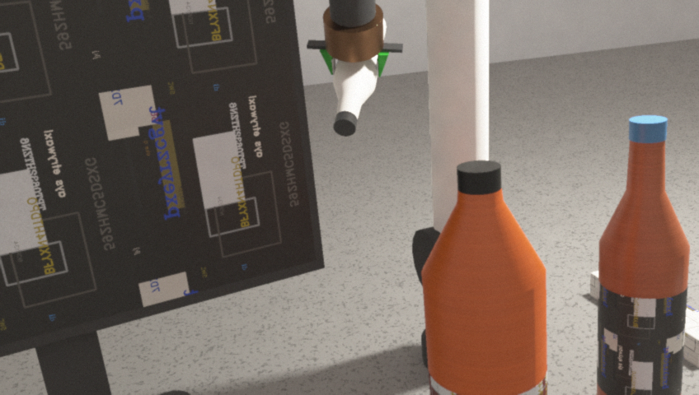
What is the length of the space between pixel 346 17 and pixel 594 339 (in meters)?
0.500

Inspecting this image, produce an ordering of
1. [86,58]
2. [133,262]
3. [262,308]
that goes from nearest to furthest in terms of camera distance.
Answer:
[86,58], [133,262], [262,308]

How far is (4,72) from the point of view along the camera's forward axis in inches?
22.59

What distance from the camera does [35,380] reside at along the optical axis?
2.859 feet

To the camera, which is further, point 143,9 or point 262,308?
point 262,308

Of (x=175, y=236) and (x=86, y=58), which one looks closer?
(x=86, y=58)

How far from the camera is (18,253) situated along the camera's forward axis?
2.012 feet

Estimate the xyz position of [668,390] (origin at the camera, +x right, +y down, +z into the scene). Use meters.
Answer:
(0.291, 0.177, 0.641)

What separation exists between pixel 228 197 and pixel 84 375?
22.0 cm

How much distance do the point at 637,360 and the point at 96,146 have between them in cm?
52.0

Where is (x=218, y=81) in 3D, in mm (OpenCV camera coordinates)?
(-122, -107, 650)

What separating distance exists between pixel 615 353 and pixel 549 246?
1.556 ft

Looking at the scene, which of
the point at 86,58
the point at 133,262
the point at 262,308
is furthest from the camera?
the point at 262,308

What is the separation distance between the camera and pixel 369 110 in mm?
2278

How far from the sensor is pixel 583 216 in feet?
4.000

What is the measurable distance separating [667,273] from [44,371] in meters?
0.570

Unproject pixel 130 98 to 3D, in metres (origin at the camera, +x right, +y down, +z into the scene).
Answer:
(-0.193, -0.088, 0.621)

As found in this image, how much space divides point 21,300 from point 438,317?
378 millimetres

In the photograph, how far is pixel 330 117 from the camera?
223.8cm

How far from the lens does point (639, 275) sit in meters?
0.607

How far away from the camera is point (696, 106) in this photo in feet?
6.237

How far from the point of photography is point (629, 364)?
25.13 inches
